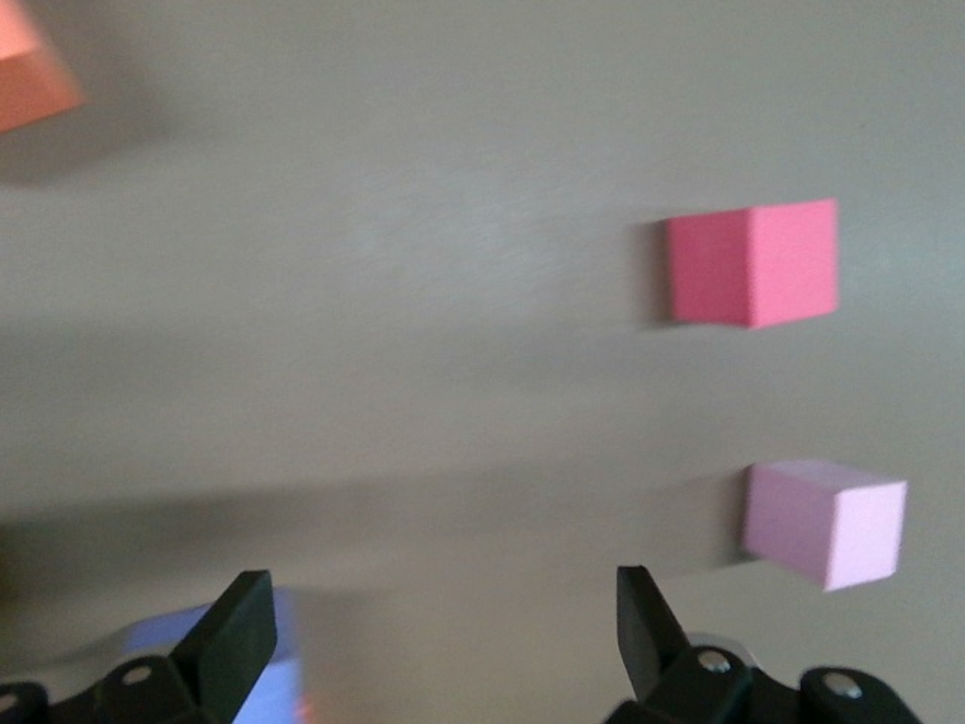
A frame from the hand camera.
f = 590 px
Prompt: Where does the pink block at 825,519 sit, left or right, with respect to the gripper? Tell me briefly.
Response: Right, that's it.

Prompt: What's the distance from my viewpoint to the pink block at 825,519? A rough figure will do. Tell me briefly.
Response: Depth: 33 cm.

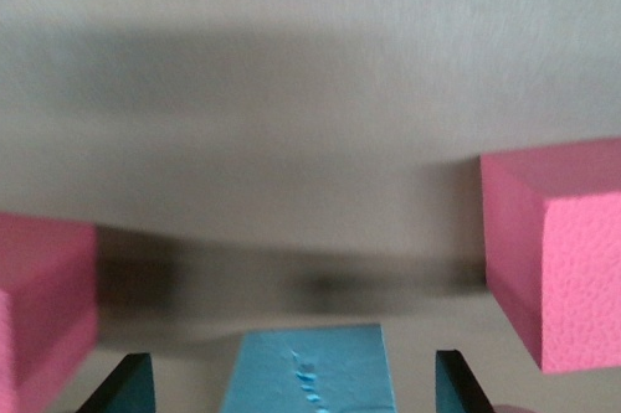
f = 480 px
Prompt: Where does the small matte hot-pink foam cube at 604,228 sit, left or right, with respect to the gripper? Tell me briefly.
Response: Right, that's it.

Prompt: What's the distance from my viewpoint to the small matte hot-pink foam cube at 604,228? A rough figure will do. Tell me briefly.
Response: Depth: 14 cm.

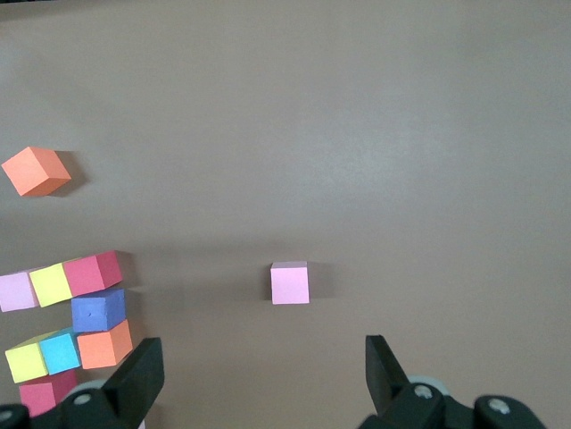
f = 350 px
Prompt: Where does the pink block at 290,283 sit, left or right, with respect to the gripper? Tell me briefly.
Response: Right, that's it.

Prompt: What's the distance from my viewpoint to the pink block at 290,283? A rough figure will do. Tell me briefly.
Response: Depth: 56 cm.

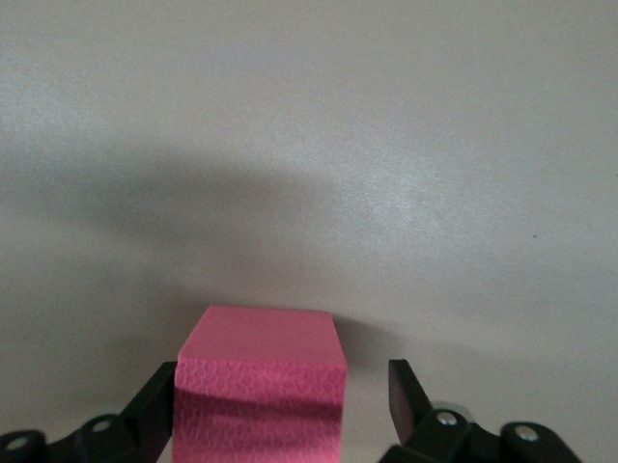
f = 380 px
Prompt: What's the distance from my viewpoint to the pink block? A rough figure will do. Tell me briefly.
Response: Depth: 13 cm.

